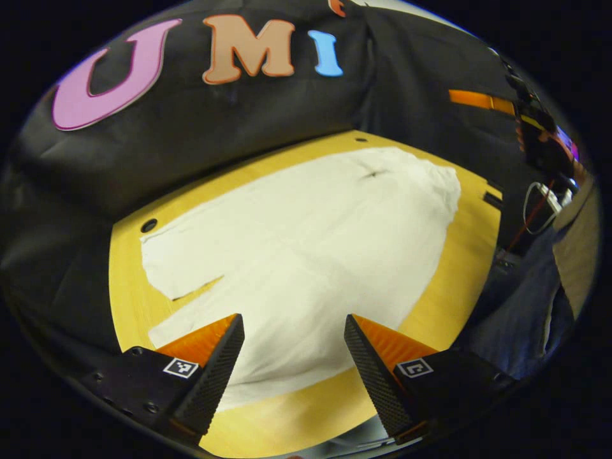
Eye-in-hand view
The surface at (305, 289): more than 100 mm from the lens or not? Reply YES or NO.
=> YES
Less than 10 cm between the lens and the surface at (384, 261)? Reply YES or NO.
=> NO
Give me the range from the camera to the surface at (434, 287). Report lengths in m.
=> 0.194 m
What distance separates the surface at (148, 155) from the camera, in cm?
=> 31.7 cm
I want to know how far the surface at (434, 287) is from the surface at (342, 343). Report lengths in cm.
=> 12.7 cm
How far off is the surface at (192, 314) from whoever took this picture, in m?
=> 0.185 m
